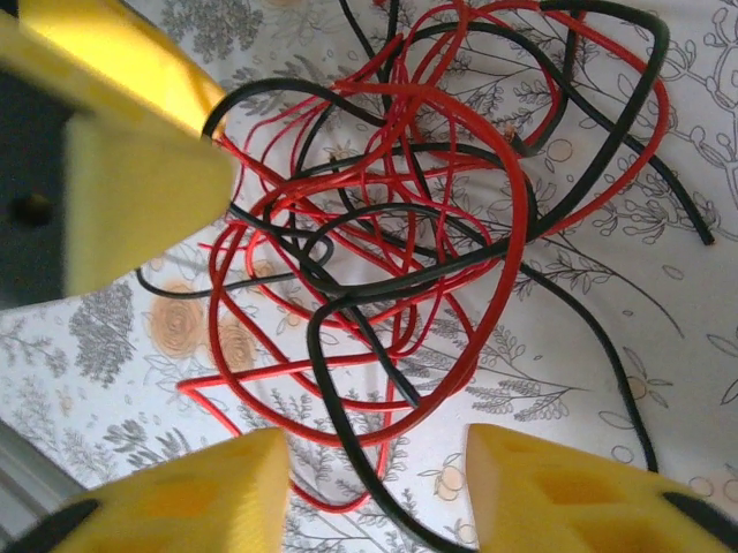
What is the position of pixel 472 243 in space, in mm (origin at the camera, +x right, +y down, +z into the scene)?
(40, -13, 180)

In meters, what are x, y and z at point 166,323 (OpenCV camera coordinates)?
(-0.112, 0.025, 0.243)

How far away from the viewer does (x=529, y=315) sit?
169 millimetres

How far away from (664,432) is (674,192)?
0.081 meters

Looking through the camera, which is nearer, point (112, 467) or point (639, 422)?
point (639, 422)

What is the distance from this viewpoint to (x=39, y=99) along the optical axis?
6.2cm

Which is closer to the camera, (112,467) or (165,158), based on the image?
(165,158)

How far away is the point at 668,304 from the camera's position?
15.1 centimetres

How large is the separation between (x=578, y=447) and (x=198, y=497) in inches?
5.31

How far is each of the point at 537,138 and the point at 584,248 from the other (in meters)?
0.046

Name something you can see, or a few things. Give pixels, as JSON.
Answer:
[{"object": "cables", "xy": [507, 207]}]

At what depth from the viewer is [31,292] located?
0.078 m

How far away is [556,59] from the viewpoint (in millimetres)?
174

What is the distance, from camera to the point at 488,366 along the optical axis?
173 millimetres

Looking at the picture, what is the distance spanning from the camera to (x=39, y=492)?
27.0 cm

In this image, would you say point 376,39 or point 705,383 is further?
point 376,39

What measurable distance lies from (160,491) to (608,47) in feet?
0.633

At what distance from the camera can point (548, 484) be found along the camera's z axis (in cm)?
7.0
